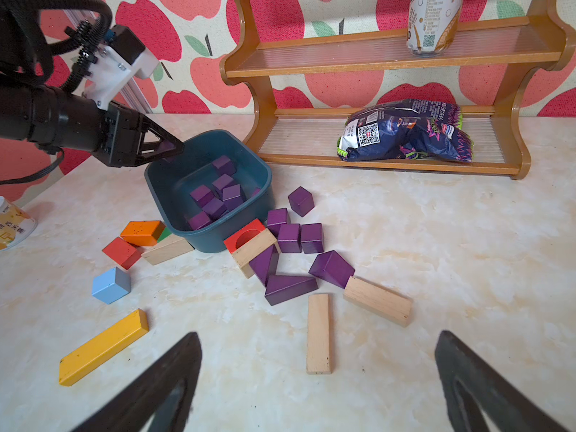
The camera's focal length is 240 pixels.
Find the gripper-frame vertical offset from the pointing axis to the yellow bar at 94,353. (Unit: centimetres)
Shift 18.2 centimetres down.
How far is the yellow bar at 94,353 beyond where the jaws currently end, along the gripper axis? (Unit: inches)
Still 4.7 inches.
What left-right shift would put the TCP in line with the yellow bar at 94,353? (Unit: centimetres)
That's 26.3 centimetres to the left.
